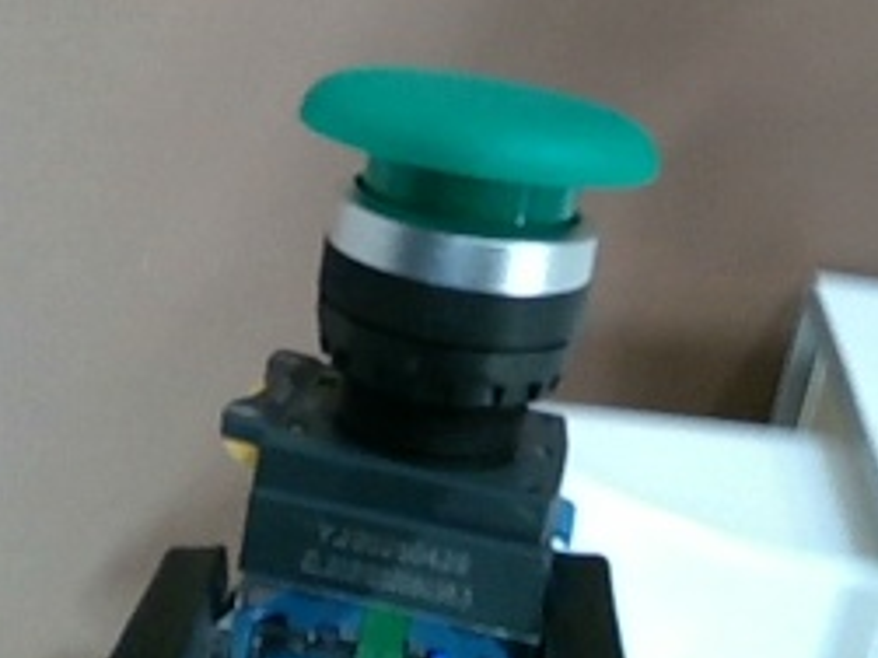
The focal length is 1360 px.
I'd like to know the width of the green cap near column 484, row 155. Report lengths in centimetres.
The physical width of the green cap near column 484, row 155 comes out to 1.7 centimeters.
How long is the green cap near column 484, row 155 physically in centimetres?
End to end, the green cap near column 484, row 155 spans about 3.6 centimeters.
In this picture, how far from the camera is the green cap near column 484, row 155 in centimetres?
From the lens, the green cap near column 484, row 155 is about 13.8 centimeters away.
